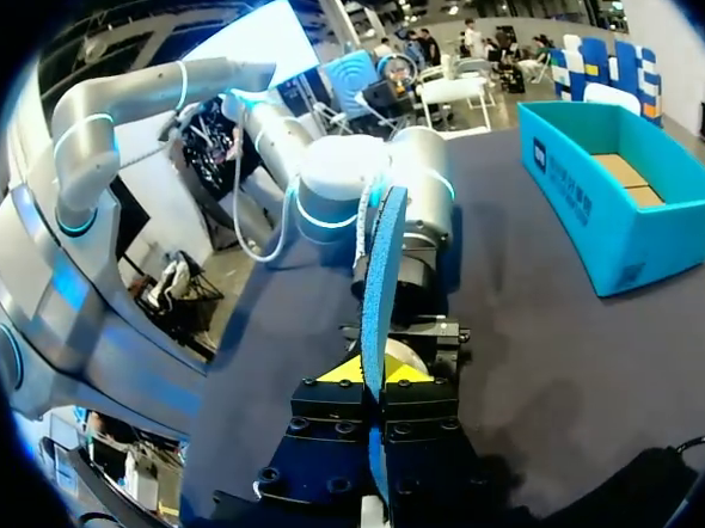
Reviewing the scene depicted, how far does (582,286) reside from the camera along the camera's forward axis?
8.68 inches

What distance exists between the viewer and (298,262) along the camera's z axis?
0.512 metres

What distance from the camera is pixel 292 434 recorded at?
0.219ft

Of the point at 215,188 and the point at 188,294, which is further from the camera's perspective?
the point at 188,294

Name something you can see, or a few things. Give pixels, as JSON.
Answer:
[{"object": "insole", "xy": [382, 269]}]

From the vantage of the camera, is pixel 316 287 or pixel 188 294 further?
pixel 188 294

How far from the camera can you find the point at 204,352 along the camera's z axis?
3.703 ft

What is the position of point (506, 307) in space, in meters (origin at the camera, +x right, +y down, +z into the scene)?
(0.187, 0.054, 0.264)

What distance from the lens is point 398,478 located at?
0.047m

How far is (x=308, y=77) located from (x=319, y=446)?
15.973 ft

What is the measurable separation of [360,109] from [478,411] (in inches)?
124.35

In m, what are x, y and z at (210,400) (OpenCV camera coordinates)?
(-0.262, 0.244, 0.353)

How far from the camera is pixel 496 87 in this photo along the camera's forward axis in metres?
3.202

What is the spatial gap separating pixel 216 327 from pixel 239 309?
1657mm

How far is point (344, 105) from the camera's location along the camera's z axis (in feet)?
8.965

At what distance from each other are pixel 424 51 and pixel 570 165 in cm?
325.5

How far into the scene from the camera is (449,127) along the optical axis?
2548 millimetres

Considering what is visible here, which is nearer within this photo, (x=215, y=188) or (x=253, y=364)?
(x=253, y=364)
